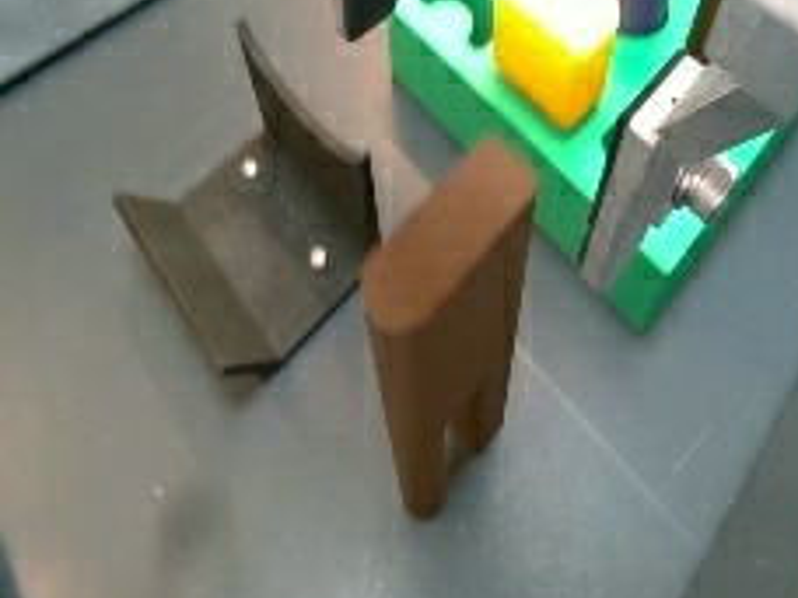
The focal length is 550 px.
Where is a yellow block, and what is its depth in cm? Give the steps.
Pixel: (554, 12)
Opposite edges: (495, 40), (614, 40)
Apparent size = 614 - 495 = 119 px
True size ≈ 6.8 cm
Depth = focal length * true size / apparent size = 550 * 6.8 / 119 = 31.4 cm
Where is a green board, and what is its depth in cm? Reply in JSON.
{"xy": [439, 29], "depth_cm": 36.3}
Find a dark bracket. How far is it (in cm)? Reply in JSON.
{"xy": [264, 250], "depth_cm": 33.8}
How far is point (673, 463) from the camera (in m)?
0.283
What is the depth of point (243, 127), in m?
0.395
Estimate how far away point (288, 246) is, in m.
0.339
